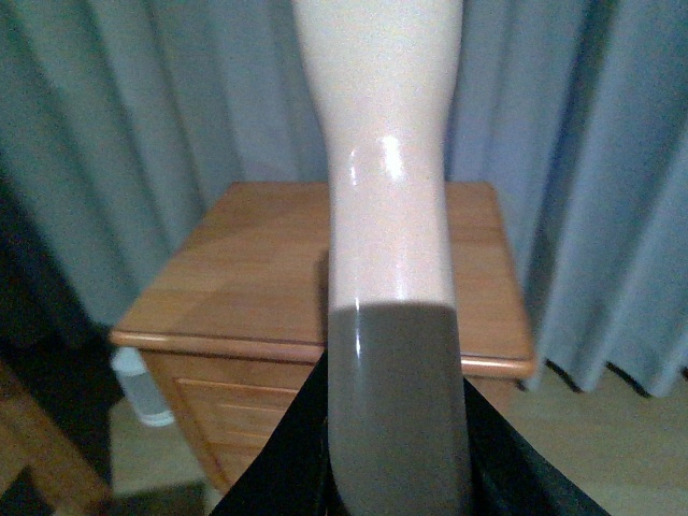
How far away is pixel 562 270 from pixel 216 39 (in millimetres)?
646

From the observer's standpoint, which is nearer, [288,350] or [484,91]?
[288,350]

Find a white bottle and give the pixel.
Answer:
[140, 387]

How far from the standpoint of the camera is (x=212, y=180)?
0.749 m

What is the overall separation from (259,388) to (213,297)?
119 millimetres

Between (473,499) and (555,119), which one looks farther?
(555,119)

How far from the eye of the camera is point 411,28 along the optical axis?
0.287ft

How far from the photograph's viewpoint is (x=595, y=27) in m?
0.522

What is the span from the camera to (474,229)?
0.585m

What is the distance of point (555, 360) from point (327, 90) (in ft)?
2.699

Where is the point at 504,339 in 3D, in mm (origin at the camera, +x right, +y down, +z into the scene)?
(159, 76, 423)

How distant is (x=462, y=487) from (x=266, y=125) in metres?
0.676

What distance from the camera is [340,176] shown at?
8.6 centimetres

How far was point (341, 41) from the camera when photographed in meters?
0.089

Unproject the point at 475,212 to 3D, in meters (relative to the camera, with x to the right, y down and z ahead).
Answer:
(0.191, -0.073, 0.619)

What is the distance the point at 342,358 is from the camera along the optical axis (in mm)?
72

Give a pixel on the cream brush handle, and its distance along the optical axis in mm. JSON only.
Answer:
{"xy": [389, 183], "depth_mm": 81}

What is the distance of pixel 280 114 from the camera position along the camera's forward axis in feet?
2.180

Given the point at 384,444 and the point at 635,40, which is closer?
the point at 384,444
